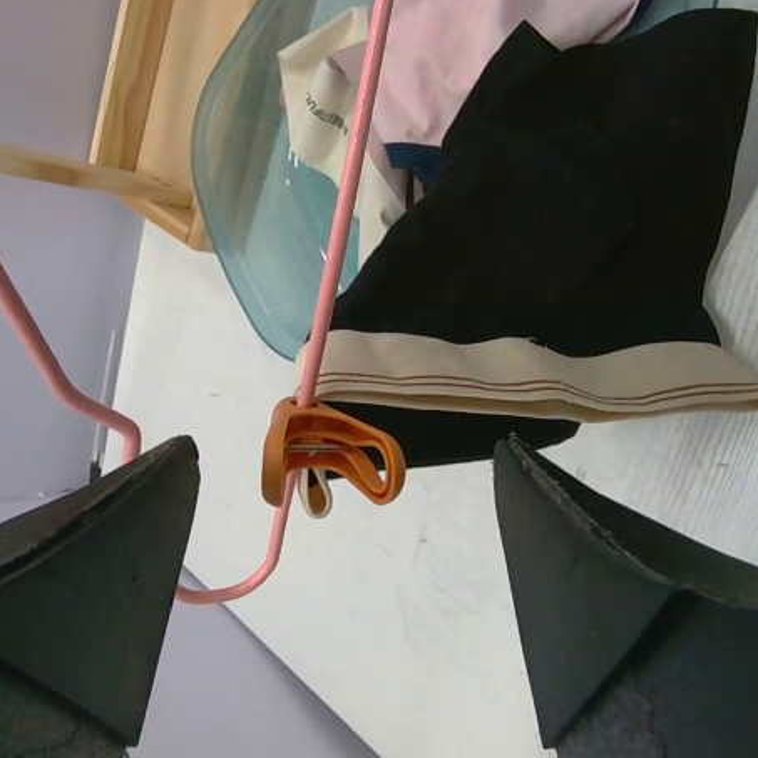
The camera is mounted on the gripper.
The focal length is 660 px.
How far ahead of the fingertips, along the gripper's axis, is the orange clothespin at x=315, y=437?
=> 20 millimeters in the pointing direction.
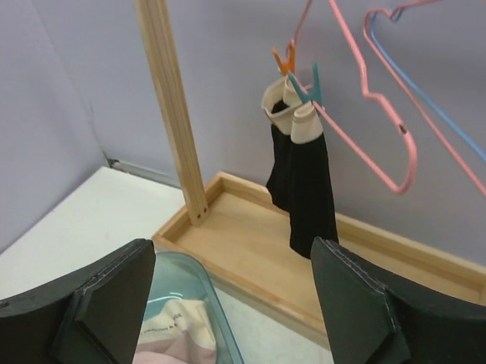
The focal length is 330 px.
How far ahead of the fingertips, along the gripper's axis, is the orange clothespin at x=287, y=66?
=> 386 millimeters in the pointing direction.
